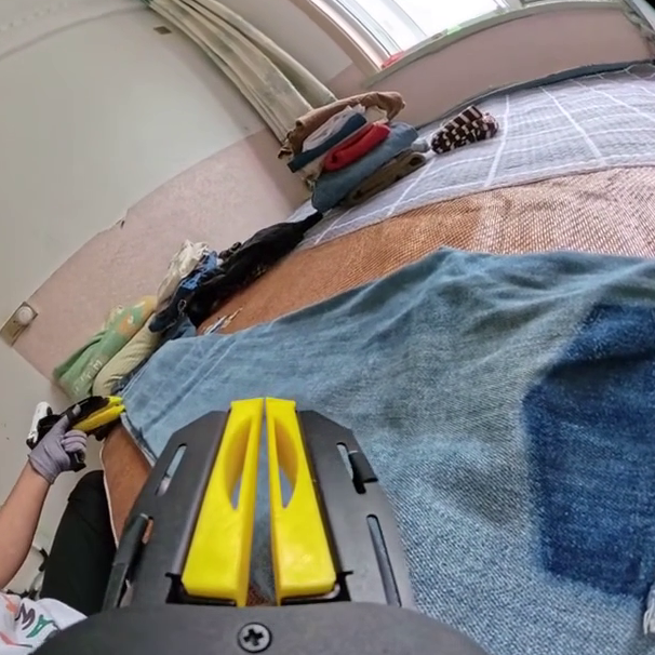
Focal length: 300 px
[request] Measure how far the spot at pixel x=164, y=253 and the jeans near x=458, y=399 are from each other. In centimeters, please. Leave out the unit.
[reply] 233.7
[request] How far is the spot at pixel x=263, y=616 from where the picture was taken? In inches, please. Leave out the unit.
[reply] 1.4
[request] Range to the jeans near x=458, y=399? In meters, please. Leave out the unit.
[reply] 0.229
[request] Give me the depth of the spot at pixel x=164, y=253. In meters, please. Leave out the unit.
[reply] 2.077
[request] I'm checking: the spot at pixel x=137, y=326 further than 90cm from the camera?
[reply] Yes.
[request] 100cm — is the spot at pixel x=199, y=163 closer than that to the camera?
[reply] No.
